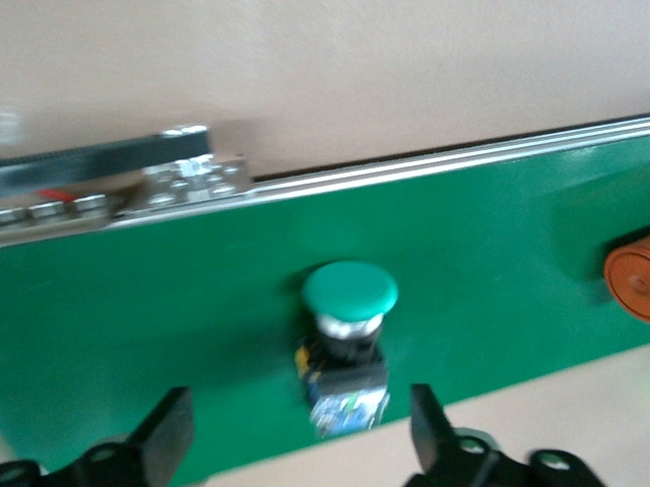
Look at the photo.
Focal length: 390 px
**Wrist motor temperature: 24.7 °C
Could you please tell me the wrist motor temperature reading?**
24.7 °C

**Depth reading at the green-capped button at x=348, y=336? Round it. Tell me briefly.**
That's 7 inches.

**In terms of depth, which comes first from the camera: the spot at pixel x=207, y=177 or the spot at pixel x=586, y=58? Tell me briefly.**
The spot at pixel x=207, y=177 is nearer.

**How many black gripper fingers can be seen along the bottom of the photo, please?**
There are two black gripper fingers.

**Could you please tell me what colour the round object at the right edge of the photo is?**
It is a reddish-orange colour.

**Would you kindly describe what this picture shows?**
A slightly blurry view from above a gripper shows a push button with a domed cap on a green surface, with a metal rail along one side, a round object at the right and a pale surface beyond.

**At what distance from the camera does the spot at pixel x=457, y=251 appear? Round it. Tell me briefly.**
8 inches.

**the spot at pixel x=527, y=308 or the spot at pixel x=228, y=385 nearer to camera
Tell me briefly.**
The spot at pixel x=228, y=385 is closer to the camera.

